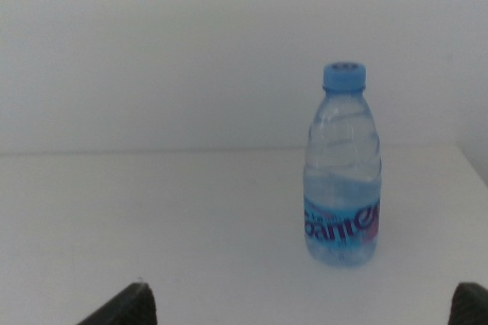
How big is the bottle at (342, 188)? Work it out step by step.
True span ≈ 16.7 cm
Opposite edges: (342, 63), (342, 266)
Apparent span = 266 - 63 = 203 px
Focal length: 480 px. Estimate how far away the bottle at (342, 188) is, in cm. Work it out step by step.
Depth = focal length * true span / apparent span = 480 * 16.7 / 203 = 39.5 cm
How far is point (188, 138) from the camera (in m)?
0.640
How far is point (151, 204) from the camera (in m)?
0.526
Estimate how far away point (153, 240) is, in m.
0.464
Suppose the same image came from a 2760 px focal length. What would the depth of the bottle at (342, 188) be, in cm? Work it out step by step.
Depth = focal length * true span / apparent span = 2760 * 16.7 / 203 = 227.1 cm
